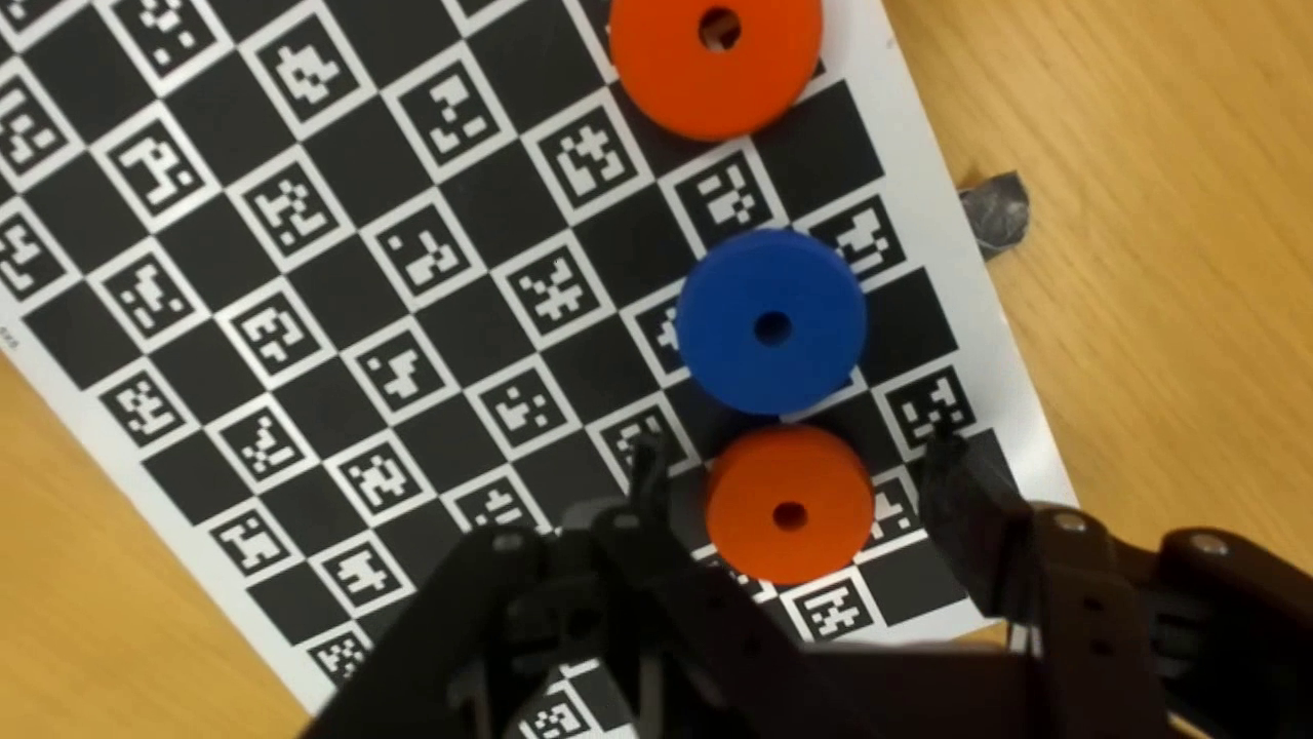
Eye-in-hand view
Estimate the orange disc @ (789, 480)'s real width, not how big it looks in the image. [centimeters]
3.6 centimeters.
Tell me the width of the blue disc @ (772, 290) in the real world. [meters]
0.037 meters.
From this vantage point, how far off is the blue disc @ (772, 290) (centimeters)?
14.5 centimeters.
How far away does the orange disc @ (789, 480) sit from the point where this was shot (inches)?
6.2 inches.
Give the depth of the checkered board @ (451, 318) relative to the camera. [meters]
0.162 meters.
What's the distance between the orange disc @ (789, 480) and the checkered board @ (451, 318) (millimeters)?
80 millimeters.
